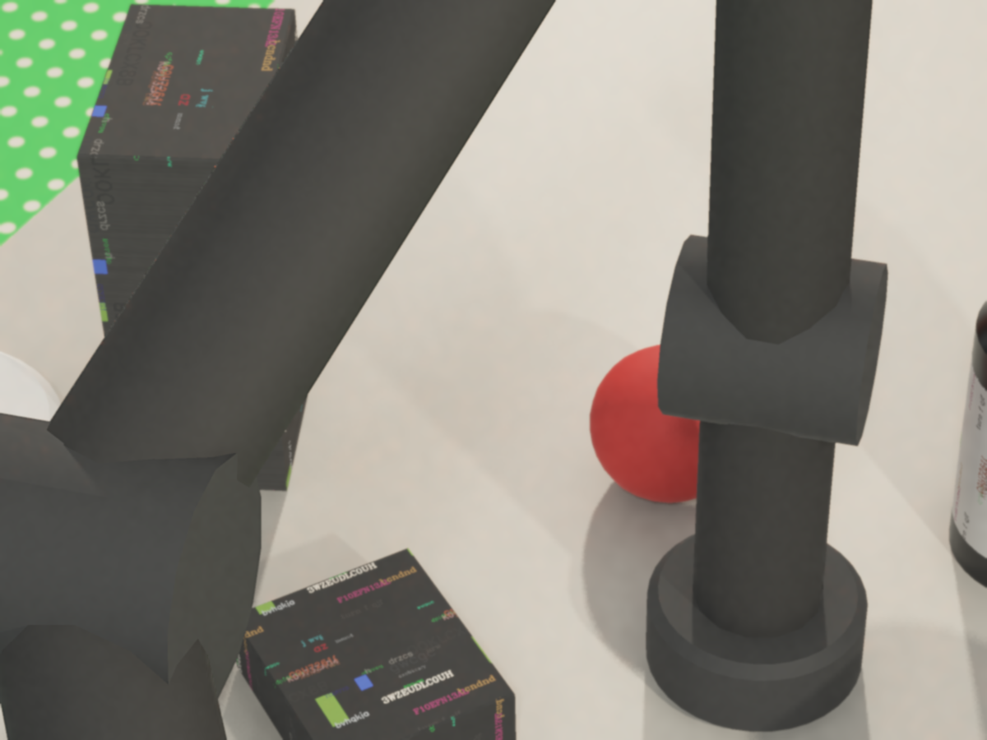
Prompt: Could you estimate how far pixel (x=113, y=27) is from the camera? Answer in centimeters. Number only.
Response: 274.5

Prompt: How far off is pixel (x=94, y=450) from whoever took this picture? Answer in centimeters. Number only.
Response: 57.4

Prompt: Next, the distance between pixel (x=604, y=383) and pixel (x=94, y=450). Answer in centimeters. Number only.
Response: 45.5

Prompt: the depth at pixel (x=535, y=547)? Answer in centimeters. Number only.
Response: 101.0

Prompt: If I'm looking through this camera, how far away is pixel (x=219, y=0)? Answer in centimeters. Number only.
Response: 278.0

Prompt: Estimate the true distance between pixel (x=113, y=27) and pixel (x=604, y=398). Answer in centimeters. Number only.
Response: 183.4

